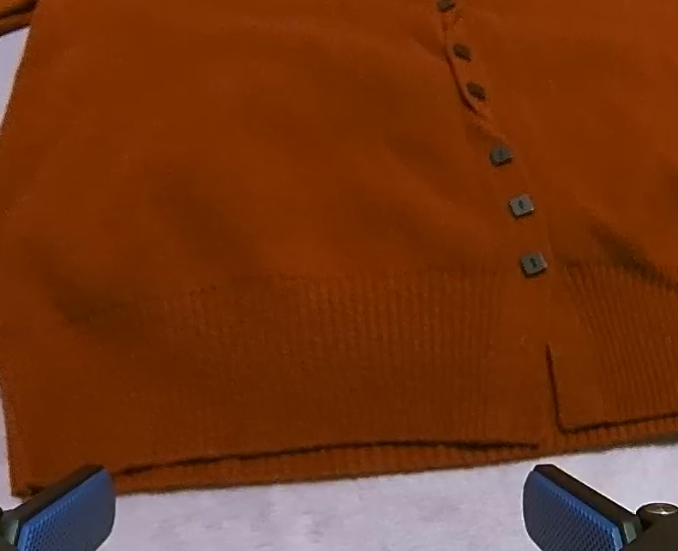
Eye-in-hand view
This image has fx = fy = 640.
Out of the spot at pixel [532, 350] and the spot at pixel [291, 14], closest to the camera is the spot at pixel [532, 350].
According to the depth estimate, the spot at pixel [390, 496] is 9.2 inches from the camera.
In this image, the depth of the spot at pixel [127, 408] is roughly 9.4 inches.
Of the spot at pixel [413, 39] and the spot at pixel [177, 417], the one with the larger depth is the spot at pixel [413, 39].
